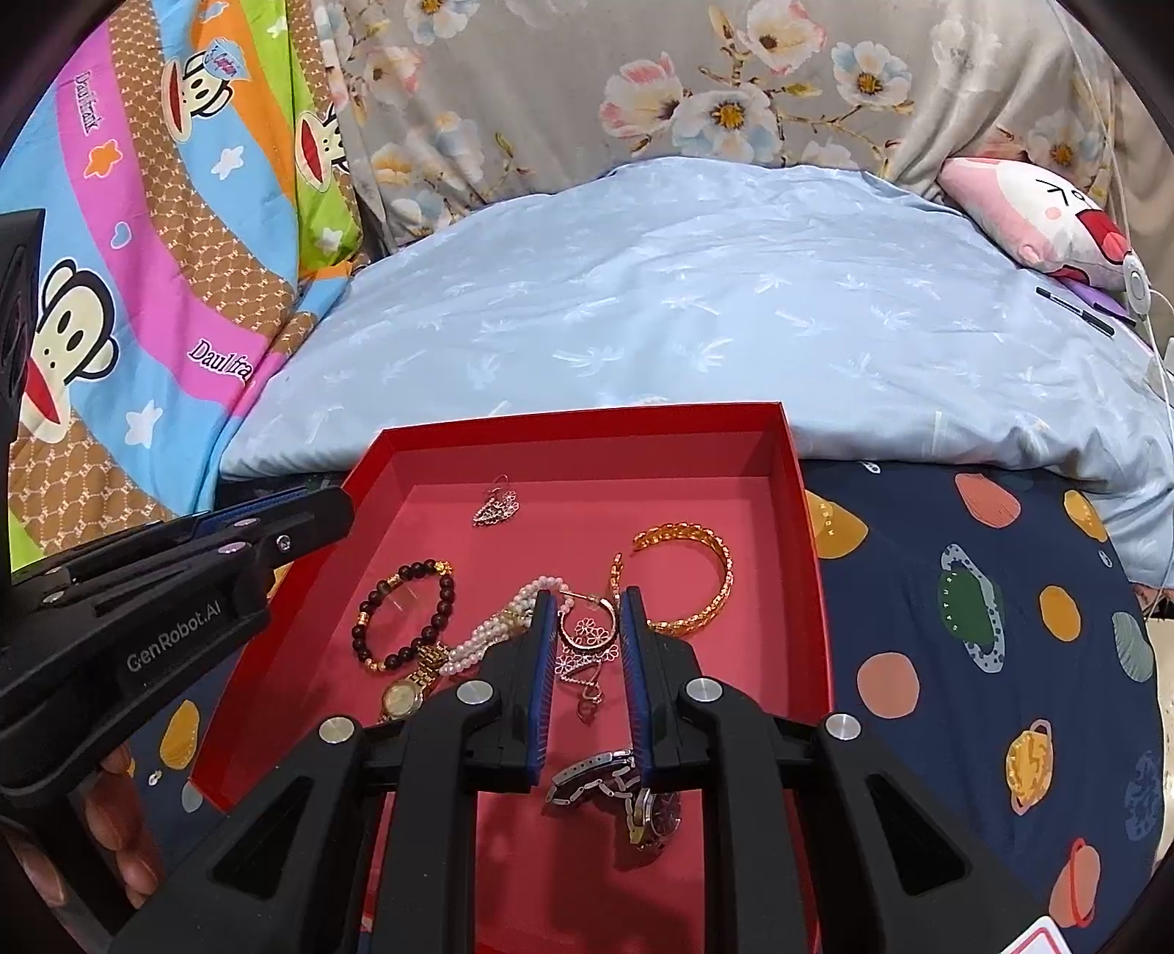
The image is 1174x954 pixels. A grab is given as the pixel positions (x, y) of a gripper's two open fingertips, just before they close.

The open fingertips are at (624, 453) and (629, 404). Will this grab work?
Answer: Yes

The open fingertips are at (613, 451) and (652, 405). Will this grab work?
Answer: Yes

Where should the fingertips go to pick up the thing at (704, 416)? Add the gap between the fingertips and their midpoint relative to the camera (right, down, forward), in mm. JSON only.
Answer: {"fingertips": [[635, 456], [649, 401]], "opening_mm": 47, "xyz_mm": [28, -35, 234]}

